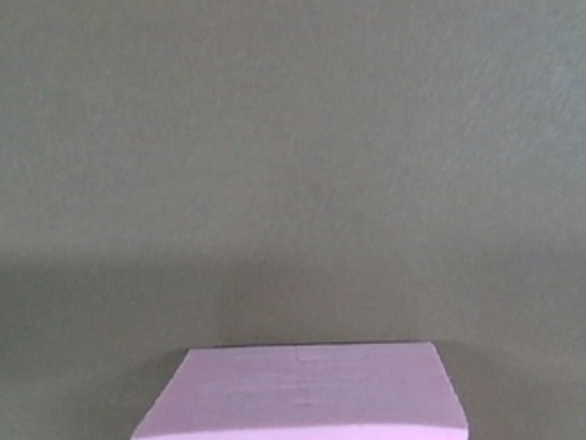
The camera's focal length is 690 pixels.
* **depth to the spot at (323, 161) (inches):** 7
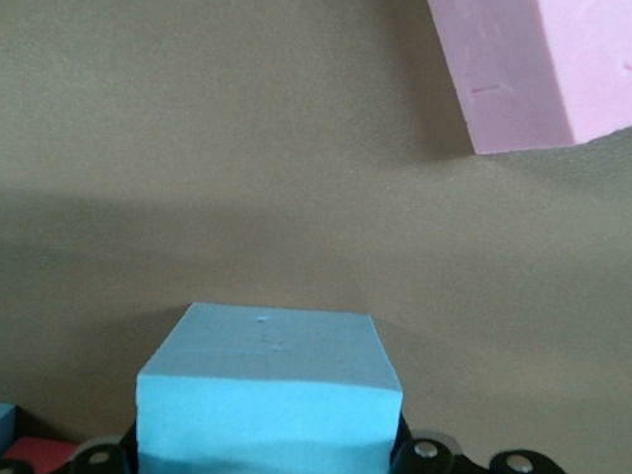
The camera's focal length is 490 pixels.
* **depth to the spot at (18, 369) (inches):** 7
